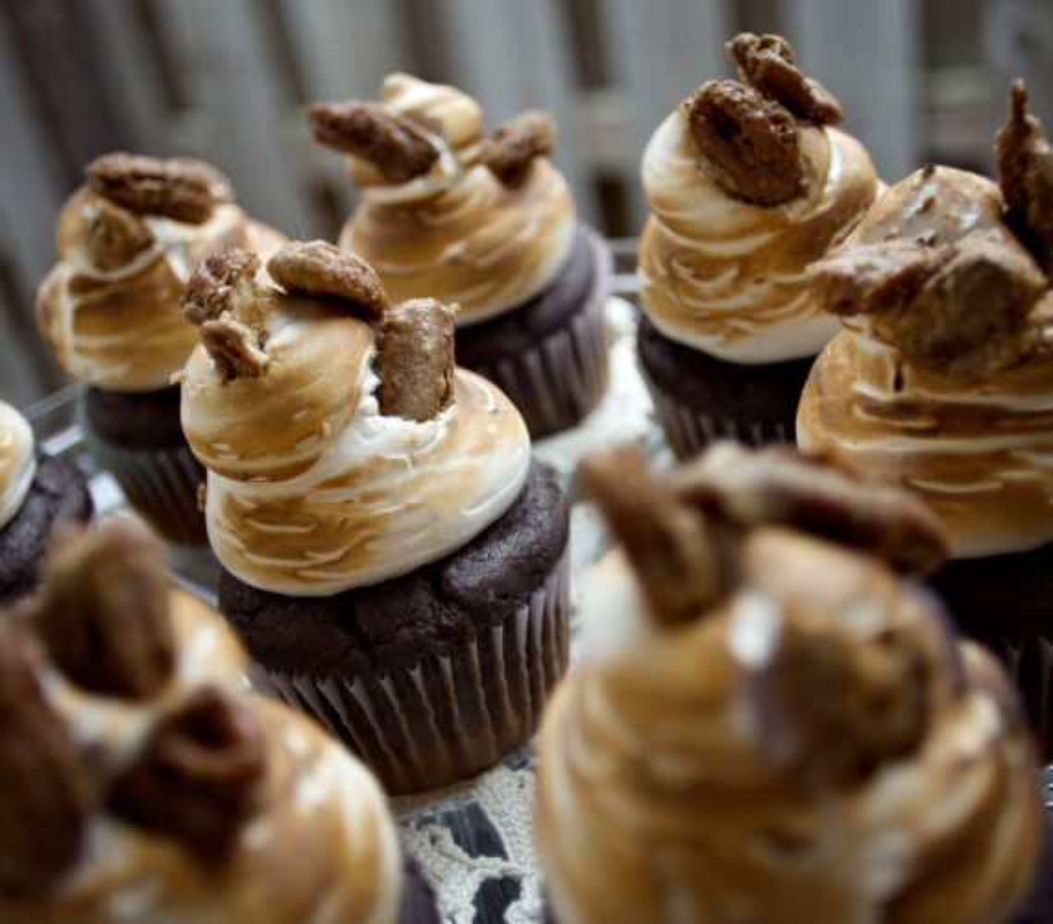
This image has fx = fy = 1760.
Does the swirled frosting peak at <337, 424> sit beyond the 13 cm mark from the camera? True or false?
true

From the camera's point of view, is the candied pecan at <811, 501> or the spot at pixel <1039, 457> farther away?
the spot at pixel <1039, 457>

Depth check: is the broken pecan piece at <108, 608> in front of the cupcake at <374, 514> from the camera's point of view? True or false?
true

So how far away from us is the spot at pixel <205, 387> in this picture? Round it.
29 cm

Can you estimate how far the swirled frosting peak at <337, 424> is from the pleated cupcake wrapper at <444, 699>? Round it.
6 cm

